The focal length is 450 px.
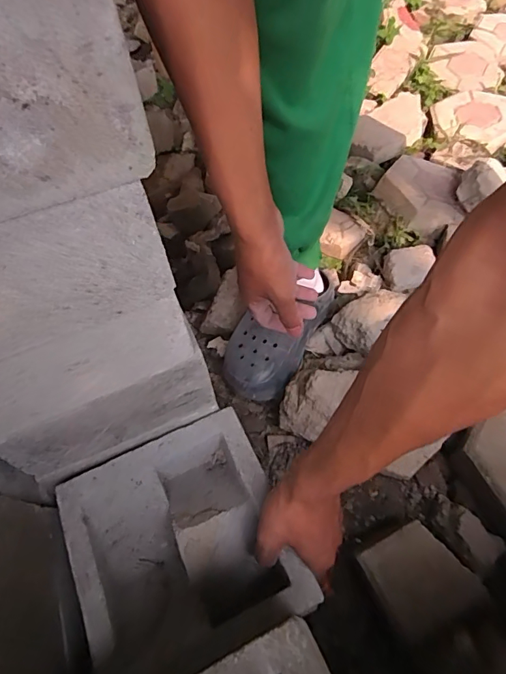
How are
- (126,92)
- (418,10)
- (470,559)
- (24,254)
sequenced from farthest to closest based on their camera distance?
1. (418,10)
2. (470,559)
3. (24,254)
4. (126,92)

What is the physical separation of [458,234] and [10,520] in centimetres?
40.3

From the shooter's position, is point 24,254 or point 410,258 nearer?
point 24,254

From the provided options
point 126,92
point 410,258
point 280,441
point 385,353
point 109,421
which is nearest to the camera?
point 126,92

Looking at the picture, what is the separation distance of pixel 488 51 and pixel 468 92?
7.94 inches

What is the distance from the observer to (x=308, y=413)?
635mm

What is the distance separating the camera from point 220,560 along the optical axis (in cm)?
43.4

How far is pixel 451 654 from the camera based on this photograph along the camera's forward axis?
52.3cm

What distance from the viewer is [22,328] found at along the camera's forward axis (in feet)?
0.941

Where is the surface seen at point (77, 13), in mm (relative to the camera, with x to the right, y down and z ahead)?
(-70, -130, 171)

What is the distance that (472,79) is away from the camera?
44.21 inches

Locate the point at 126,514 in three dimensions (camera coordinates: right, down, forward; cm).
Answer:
(-12.8, 17.9, 46.2)

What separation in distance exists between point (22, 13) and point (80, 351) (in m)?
0.218

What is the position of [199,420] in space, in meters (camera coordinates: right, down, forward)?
(-0.058, 0.089, 0.490)

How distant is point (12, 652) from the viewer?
0.324 meters

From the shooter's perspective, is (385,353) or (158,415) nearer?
(385,353)

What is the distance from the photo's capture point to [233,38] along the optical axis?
291 millimetres

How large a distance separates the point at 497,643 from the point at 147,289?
0.560 metres

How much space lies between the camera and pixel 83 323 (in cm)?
30.5

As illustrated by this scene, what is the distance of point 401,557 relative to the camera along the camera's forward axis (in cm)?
54.4

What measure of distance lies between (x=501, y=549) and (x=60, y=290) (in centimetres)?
59.3

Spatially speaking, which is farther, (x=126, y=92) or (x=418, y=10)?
(x=418, y=10)

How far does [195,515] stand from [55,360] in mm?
213
